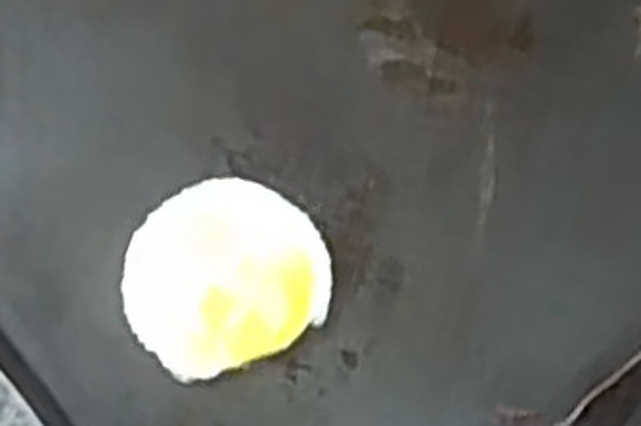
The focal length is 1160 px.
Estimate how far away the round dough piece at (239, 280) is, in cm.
46.6
